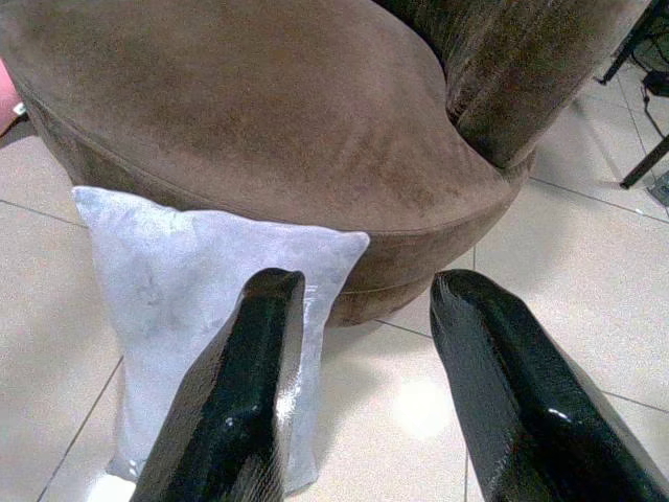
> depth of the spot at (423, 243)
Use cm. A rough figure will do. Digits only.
49
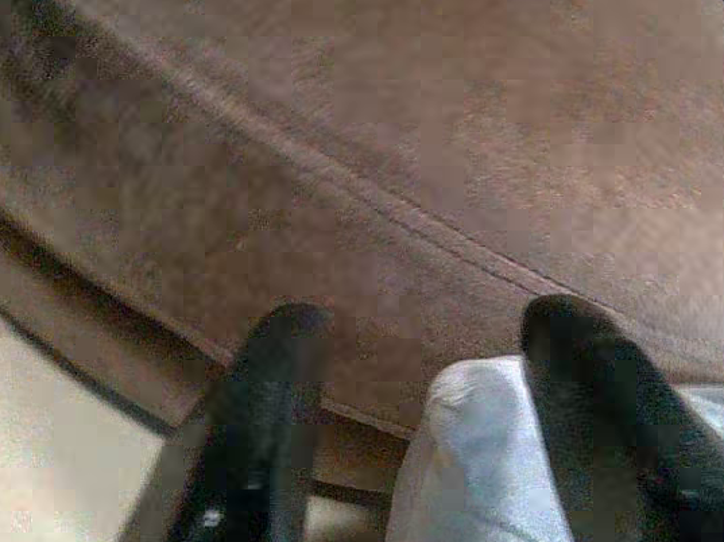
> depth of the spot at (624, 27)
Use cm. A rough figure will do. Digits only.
17
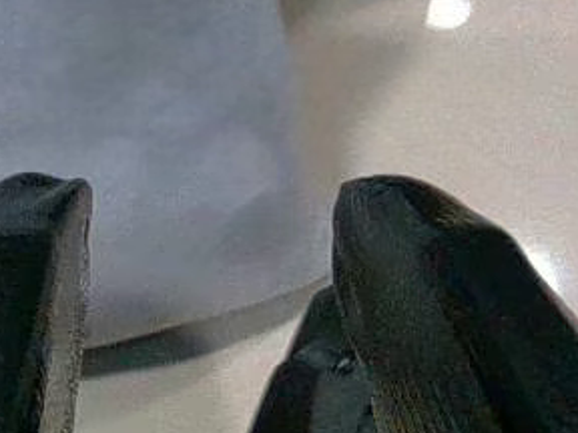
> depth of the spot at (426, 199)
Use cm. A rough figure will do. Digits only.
9
